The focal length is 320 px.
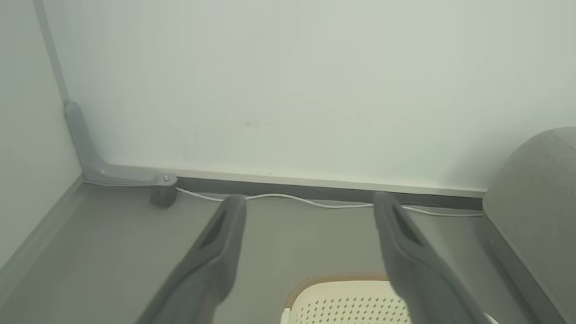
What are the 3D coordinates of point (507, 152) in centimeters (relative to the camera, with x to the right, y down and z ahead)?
(60.7, -2.7, 82.6)

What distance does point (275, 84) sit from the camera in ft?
2.41

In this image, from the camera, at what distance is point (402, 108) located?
760mm

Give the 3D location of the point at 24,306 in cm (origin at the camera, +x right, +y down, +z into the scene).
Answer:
(-48.2, 26.4, 59.1)

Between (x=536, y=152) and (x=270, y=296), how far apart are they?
2.059ft

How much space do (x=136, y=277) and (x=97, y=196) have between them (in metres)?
0.31

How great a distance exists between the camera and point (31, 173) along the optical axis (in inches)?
25.22

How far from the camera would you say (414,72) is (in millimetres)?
708

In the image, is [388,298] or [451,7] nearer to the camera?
[388,298]

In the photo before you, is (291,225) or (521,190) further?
(291,225)

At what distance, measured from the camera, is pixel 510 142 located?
0.81 meters

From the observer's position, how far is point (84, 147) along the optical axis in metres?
0.78

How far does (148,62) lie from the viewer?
0.71 metres

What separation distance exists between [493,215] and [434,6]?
0.48 metres

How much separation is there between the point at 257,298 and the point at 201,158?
1.296ft

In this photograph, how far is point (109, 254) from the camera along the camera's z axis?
70.3cm

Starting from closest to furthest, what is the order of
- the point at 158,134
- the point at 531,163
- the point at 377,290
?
the point at 377,290 → the point at 531,163 → the point at 158,134

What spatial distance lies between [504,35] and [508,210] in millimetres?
382

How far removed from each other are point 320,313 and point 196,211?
0.45 m

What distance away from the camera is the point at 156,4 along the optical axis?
2.132ft

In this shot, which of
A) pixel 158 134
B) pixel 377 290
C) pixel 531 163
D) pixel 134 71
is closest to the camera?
pixel 377 290

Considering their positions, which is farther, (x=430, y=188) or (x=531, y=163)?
(x=430, y=188)

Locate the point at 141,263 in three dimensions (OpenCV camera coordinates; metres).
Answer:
(-0.308, 0.215, 0.690)
